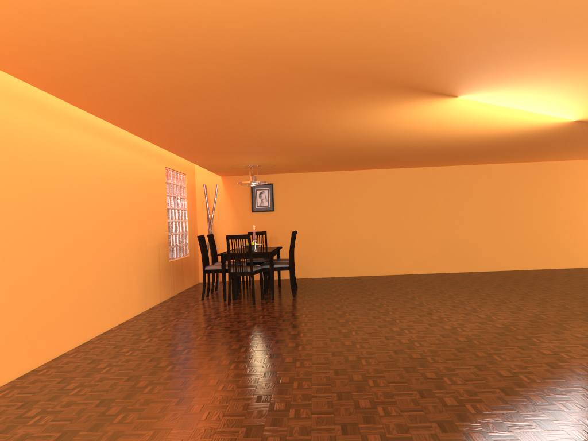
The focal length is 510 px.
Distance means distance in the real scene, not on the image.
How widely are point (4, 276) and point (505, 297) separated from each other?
475cm

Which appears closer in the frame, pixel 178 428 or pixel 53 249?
pixel 178 428

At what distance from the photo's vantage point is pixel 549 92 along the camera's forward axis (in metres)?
3.42

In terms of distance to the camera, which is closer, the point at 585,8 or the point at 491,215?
the point at 585,8

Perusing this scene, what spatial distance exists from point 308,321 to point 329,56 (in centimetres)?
276

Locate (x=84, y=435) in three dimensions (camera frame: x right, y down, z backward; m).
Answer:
(-0.94, 0.96, -2.27)

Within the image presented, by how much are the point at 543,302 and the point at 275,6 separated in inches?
176

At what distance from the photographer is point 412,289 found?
6.50 m

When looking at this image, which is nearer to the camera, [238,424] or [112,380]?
[238,424]

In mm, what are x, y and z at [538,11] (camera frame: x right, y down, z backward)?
(981, -838, -2045)

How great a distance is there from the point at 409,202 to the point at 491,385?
5666mm

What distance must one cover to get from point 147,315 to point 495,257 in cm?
553

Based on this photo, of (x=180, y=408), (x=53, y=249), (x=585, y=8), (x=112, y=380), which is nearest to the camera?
(x=585, y=8)

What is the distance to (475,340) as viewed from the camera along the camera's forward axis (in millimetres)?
3685

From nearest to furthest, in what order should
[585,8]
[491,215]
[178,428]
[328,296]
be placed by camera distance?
[585,8]
[178,428]
[328,296]
[491,215]

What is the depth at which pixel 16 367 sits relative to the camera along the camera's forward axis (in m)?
3.22

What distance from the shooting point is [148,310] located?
5650mm

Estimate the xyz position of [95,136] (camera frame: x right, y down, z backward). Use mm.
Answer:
(-1774, -745, -4539)

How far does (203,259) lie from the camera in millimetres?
6293

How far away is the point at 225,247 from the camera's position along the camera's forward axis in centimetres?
832

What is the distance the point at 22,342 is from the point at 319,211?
5.49m

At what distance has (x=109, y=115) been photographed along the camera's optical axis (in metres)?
3.57

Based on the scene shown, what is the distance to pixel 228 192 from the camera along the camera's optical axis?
27.3ft
